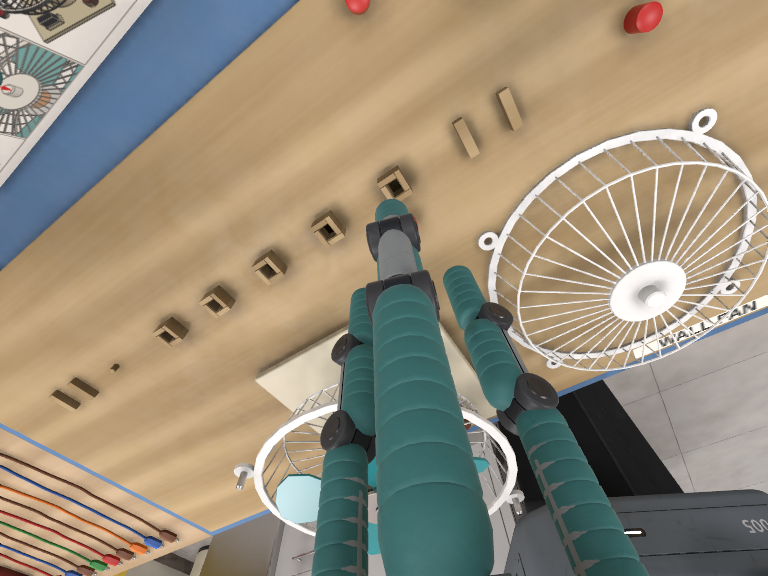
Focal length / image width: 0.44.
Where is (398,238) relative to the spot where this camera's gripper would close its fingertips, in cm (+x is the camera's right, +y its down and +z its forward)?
(-0.7, -1.2, -5.6)

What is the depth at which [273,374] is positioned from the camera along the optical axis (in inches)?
15.44

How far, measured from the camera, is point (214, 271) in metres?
0.34

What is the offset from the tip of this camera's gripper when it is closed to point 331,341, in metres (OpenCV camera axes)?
(-0.066, 0.060, 0.193)

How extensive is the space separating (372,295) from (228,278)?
289mm

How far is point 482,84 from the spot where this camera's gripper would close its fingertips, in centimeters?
17.7

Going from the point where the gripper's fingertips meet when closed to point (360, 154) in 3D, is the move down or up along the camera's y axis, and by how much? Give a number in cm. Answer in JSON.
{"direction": "up", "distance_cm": 10.2}

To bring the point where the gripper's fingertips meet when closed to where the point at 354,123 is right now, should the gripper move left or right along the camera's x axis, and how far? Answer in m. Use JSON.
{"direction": "left", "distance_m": 0.034}

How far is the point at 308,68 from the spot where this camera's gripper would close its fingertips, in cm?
18.2

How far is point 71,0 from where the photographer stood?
8.33 inches

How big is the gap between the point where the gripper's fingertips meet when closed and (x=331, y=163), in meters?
0.16

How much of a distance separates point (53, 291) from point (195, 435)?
236mm

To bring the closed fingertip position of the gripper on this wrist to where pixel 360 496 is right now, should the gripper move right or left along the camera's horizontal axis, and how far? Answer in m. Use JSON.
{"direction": "left", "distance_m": 0.019}

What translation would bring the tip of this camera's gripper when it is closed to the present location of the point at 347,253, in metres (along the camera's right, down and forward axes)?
(-0.045, -0.027, 0.155)

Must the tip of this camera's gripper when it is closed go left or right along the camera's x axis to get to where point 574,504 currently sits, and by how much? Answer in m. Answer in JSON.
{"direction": "right", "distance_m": 0.039}

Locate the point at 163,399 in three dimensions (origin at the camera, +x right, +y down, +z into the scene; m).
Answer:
(-0.265, 0.134, 0.429)

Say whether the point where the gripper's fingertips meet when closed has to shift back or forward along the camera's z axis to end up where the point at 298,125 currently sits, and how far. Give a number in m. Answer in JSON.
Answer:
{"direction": "forward", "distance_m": 0.097}

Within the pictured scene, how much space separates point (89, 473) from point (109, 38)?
0.58 metres

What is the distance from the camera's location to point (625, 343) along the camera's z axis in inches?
15.55

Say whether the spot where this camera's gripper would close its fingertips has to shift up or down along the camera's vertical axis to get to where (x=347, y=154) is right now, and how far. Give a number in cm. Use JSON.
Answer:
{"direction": "up", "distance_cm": 10.2}
